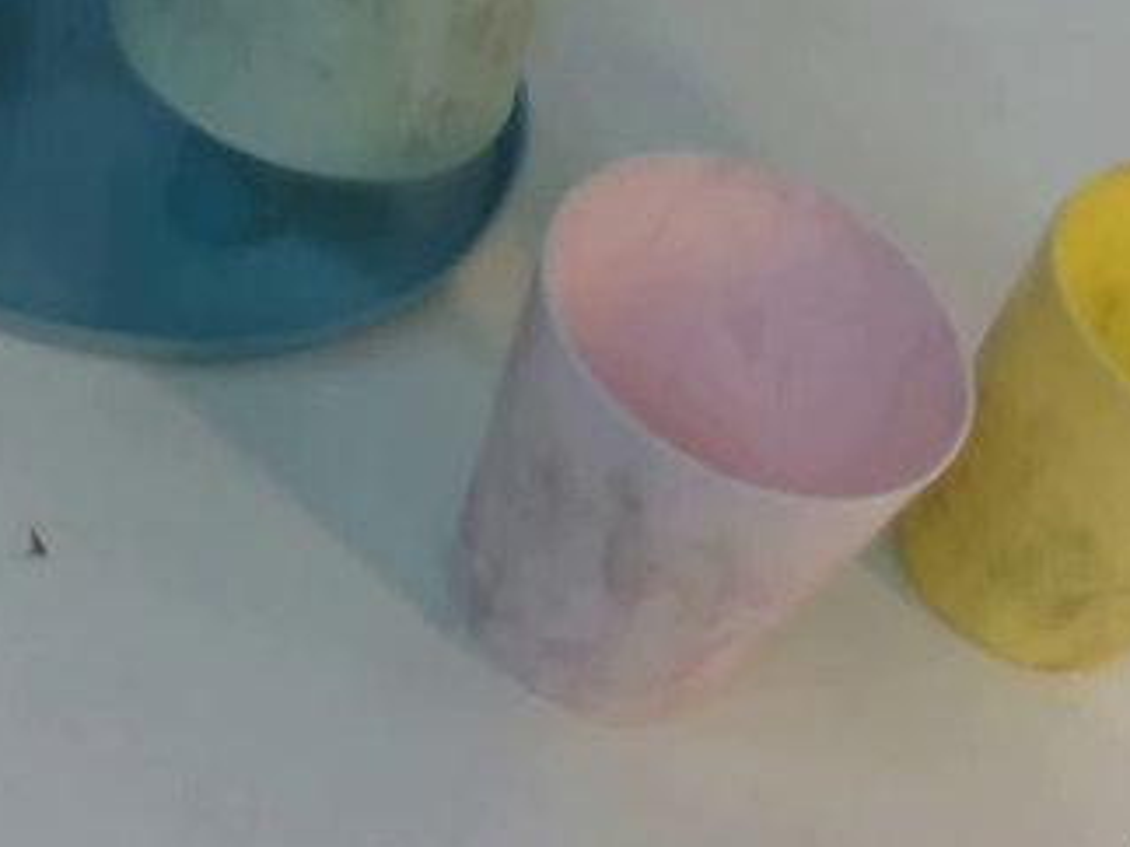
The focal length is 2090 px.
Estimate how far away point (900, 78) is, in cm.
56.1
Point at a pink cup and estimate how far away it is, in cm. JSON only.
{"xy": [673, 498], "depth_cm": 33.8}
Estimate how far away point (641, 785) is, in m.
0.40
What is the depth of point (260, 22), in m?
0.36
